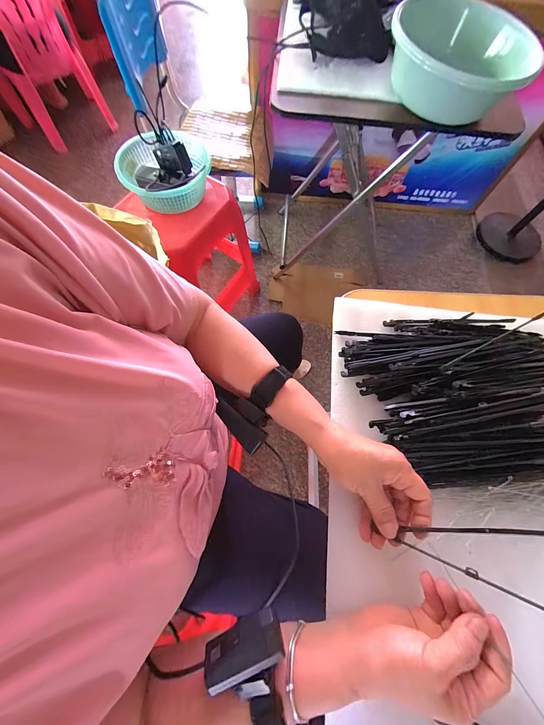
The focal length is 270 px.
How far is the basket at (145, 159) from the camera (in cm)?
74.1
